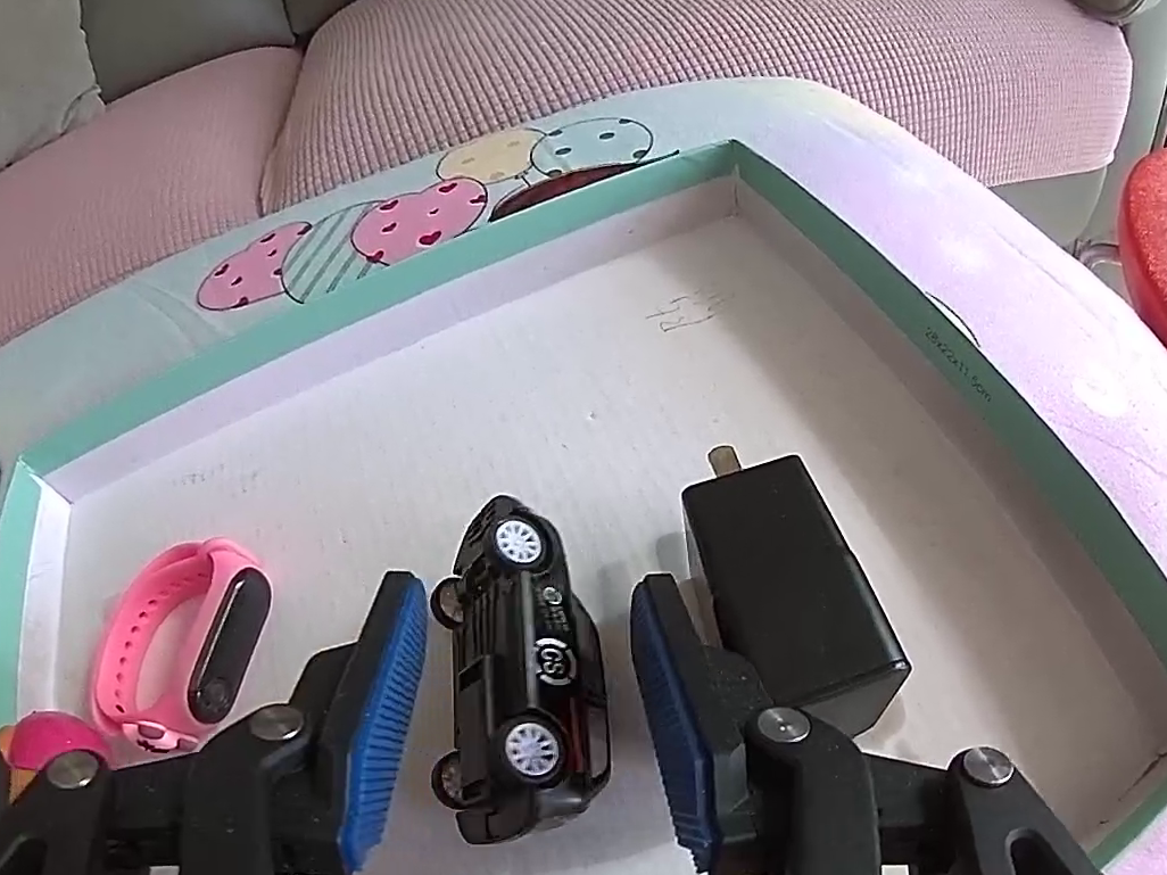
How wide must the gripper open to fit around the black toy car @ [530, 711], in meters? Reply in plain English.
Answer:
To grasp the black toy car @ [530, 711], the gripper must open about 0.029 meters.
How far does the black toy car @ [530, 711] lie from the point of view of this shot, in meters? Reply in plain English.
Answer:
The distance from the camera to the black toy car @ [530, 711] is 0.113 meters.
